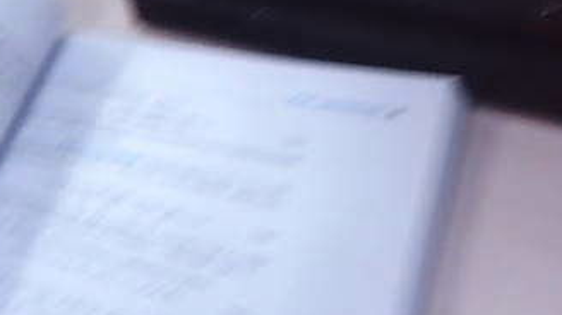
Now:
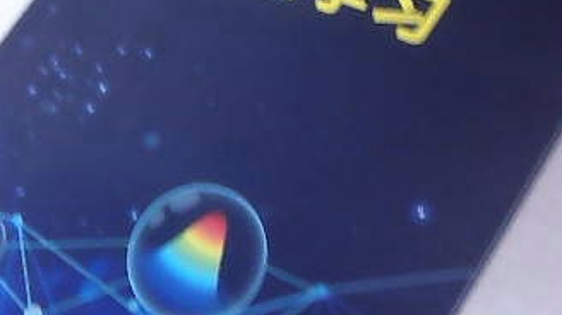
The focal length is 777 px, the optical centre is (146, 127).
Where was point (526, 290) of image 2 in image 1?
out of view
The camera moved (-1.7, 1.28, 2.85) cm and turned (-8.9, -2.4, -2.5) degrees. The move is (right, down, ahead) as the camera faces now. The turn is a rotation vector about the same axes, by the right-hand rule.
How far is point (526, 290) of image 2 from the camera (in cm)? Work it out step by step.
Same point in image 1: out of view, so can't triangulate
Estimated depth ≈ 23.7 cm
